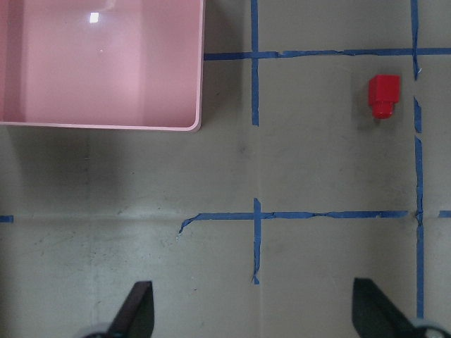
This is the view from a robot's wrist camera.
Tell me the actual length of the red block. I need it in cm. 6.0 cm
